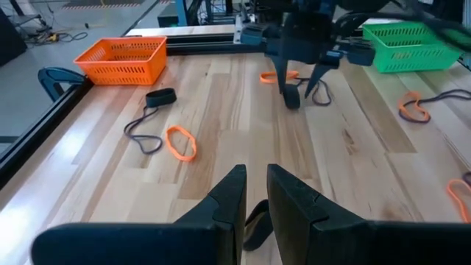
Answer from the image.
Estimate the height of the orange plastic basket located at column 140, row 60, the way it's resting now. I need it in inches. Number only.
2.2
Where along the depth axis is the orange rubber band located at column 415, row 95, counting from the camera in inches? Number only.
15.3
